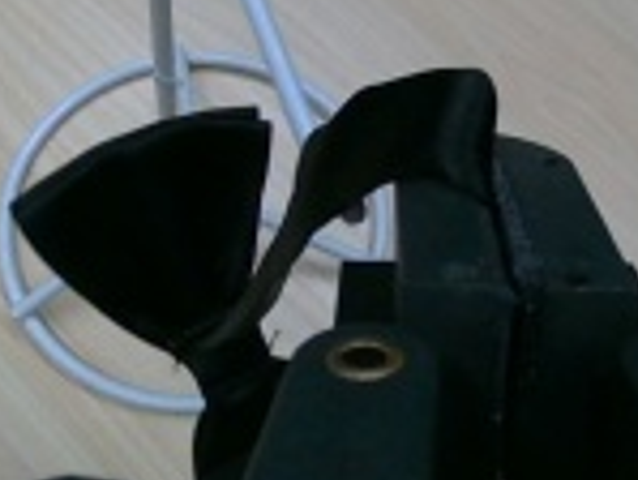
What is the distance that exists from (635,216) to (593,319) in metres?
0.29

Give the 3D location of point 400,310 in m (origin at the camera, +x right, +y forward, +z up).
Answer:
(0.007, 0.082, -0.006)

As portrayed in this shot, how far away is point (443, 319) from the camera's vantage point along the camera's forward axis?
0.266 feet

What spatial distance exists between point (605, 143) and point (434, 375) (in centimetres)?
31.7

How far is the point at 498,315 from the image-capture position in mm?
80

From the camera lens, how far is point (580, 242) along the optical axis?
8.6cm

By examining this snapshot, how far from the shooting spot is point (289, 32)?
0.37m

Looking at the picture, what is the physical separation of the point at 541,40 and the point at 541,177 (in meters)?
0.30

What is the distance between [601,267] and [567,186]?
20 millimetres

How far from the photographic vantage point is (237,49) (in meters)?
0.36

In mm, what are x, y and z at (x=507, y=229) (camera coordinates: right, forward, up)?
(19, 91, 1)

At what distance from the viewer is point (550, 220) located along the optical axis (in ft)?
0.30

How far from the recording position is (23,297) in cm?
30.9

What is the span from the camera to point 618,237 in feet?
1.15

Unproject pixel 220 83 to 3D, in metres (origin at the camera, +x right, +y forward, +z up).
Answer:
(-0.037, 0.358, 0.060)

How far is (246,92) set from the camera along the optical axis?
35.7cm
